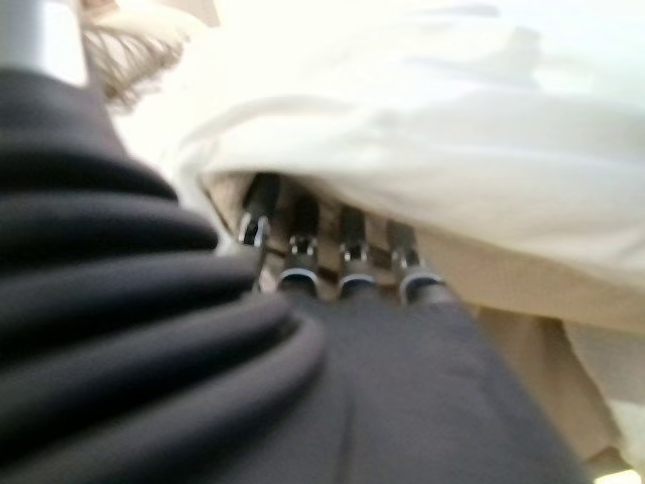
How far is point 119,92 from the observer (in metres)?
0.688

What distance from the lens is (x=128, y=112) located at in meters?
0.606

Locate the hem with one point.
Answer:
(424, 193)

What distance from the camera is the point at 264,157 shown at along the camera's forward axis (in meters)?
0.116

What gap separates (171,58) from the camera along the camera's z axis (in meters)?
0.829
